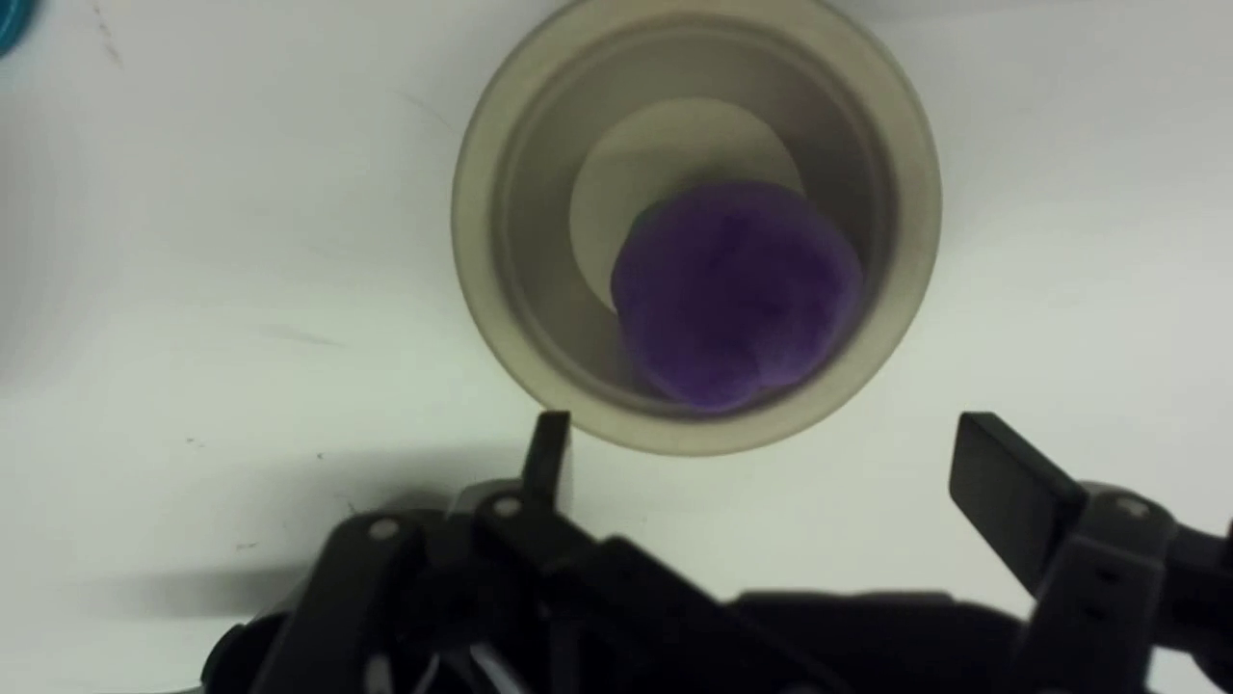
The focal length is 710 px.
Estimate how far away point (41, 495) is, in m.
0.33
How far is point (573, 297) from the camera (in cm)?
26.7
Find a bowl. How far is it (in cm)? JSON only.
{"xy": [665, 146], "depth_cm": 25.6}
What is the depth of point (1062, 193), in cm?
25.0
